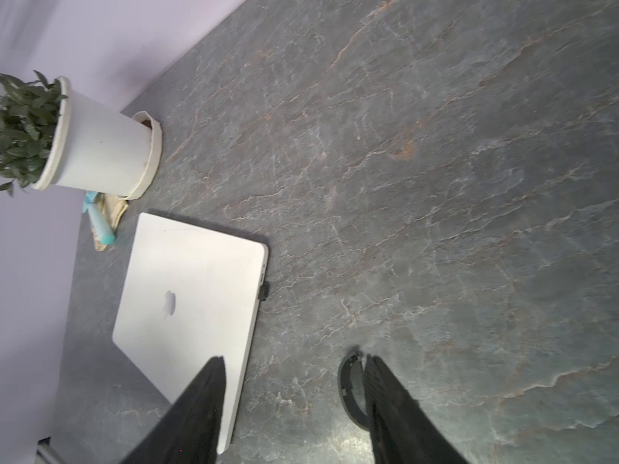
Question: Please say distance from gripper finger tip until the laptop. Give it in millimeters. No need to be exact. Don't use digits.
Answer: Two hundred ninety-nine millimetres.

